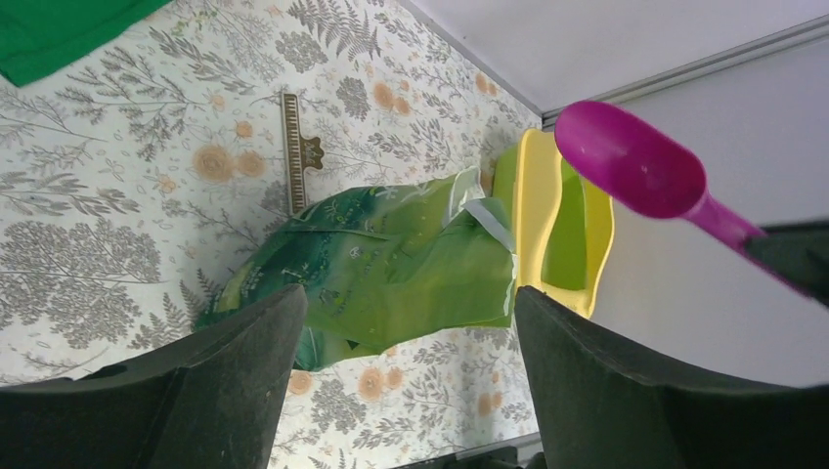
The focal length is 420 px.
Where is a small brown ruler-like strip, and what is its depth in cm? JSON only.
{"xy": [303, 150], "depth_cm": 50.1}
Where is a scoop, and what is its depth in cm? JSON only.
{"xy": [643, 168], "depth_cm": 32.6}
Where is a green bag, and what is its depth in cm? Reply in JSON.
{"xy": [395, 251], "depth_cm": 31.8}
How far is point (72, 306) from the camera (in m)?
0.336
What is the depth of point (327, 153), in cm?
54.1
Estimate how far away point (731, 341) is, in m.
0.744
